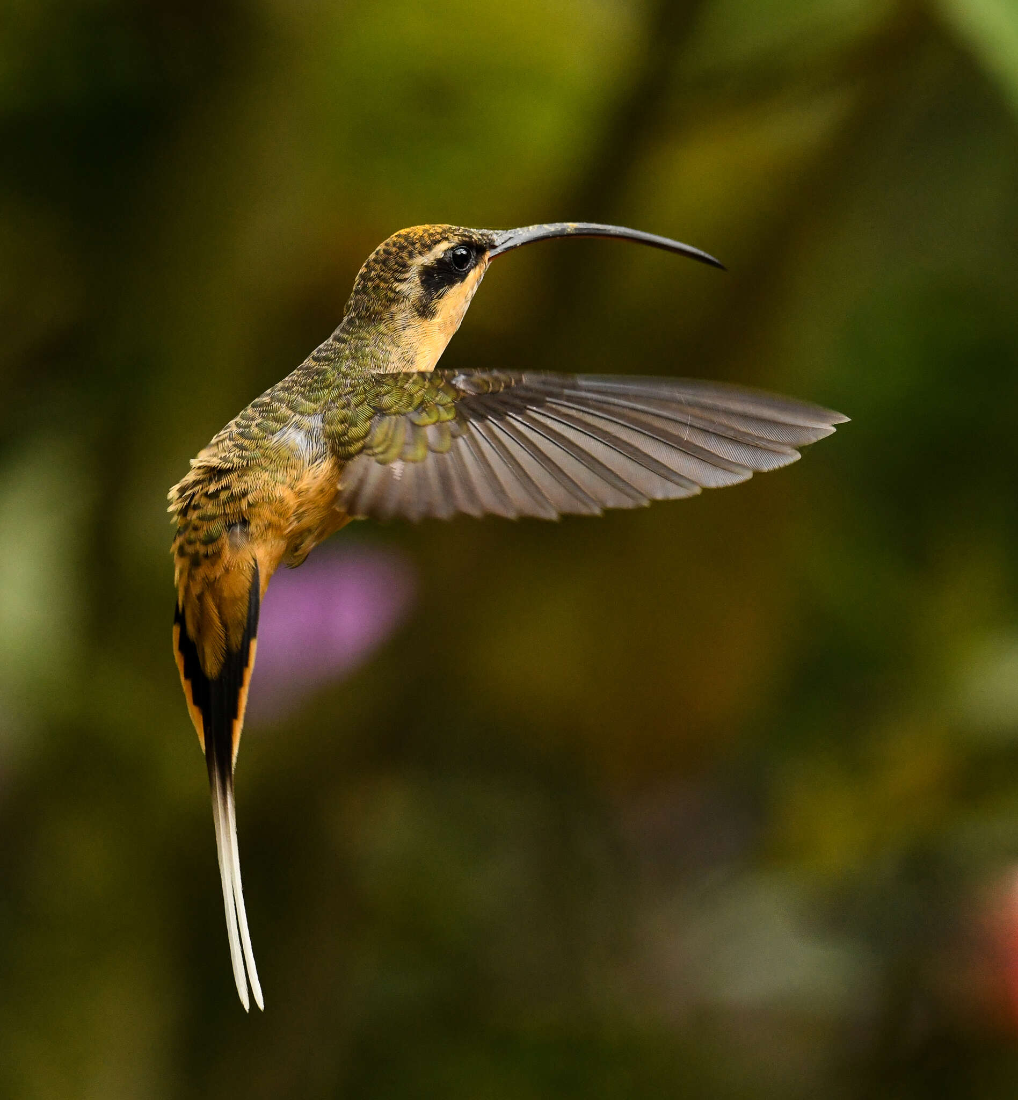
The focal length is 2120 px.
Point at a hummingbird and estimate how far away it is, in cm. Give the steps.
Pixel: (422, 464)
Edge pixels: (175, 624), (719, 266)
Size in the image = √((719 - 175)² + (624 - 266)²) = 651 px
True size ≈ 10.0 cm
Depth = focal length × true size / size in the image = 2120 × 10.0 / 651 = 32.6 cm
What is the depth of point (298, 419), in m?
0.335
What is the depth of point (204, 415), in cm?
46.4
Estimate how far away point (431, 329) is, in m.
0.337
